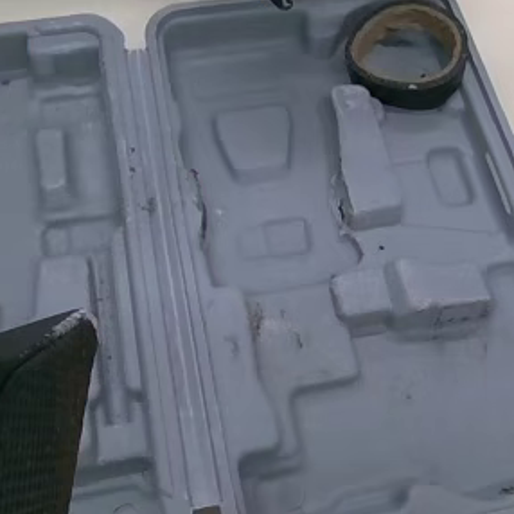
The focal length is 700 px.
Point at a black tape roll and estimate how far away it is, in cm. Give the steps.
Position in the image: (426, 90)
Endpoints: (345, 55), (466, 55)
Apparent size = 466 - 345 = 121 px
True size ≈ 4.4 cm
Distance = focal length * true size / apparent size = 700 * 4.4 / 121 = 25.5 cm
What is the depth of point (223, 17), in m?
0.262
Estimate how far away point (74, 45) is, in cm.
25.0
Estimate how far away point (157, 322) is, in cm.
20.7
